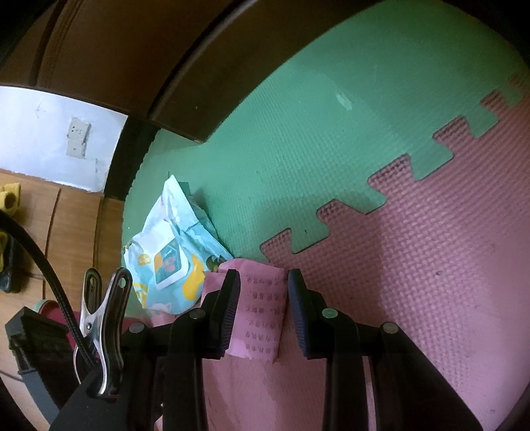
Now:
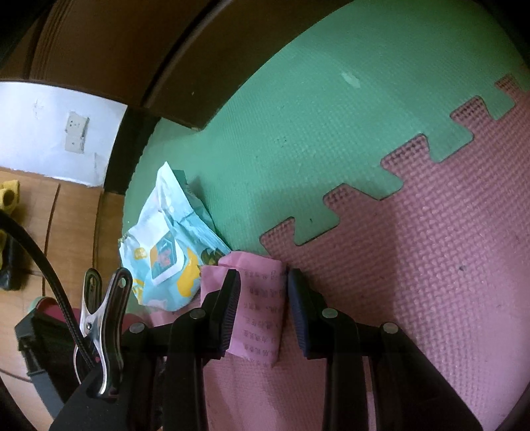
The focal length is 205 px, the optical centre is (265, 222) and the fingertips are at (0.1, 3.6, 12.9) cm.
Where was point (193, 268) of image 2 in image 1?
[198, 274]
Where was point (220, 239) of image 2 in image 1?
[223, 247]
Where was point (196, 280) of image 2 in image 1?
[201, 285]
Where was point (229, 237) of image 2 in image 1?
[231, 246]
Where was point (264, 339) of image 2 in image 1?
[267, 339]
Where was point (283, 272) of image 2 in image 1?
[283, 278]
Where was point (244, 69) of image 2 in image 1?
[246, 85]
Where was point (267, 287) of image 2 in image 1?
[268, 290]
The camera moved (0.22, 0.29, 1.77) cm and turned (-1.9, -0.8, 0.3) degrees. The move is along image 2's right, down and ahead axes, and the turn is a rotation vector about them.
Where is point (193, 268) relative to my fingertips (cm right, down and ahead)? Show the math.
Match in image 1: (198, 274)
Lens distortion: too large to triangulate
Depth ≈ 16.9 cm
Right of the camera ≈ -6.3 cm
Down from the camera ≈ 4.1 cm
Offset = (right, down, depth) - fingertips = (-6.3, 4.1, 16.9) - (0.1, 3.6, 12.9) = (-6.4, 0.5, 4.0) cm
Between the fingers? no
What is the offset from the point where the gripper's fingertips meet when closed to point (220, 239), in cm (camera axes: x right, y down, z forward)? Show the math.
Match in image 1: (223, 247)
Lens distortion: small
With the camera's turn undone = (223, 247) rotated by (1.9, 0.8, -0.3) degrees = (226, 240)
Disparity in x = 226 - 220 = 6 px, too small to triangulate
Depth ≈ 17.5 cm
Right of the camera = (x - centre x) × depth / focal length = (220 - 265) × 17.5 / 205 = -3.8 cm
Down from the camera = (y - centre y) × depth / focal length = (239 - 222) × 17.5 / 205 = 1.5 cm
Offset = (right, down, depth) - fingertips = (-3.8, 1.5, 17.5) - (0.1, 3.6, 12.9) = (-3.9, -2.1, 4.6) cm
Between the fingers? no
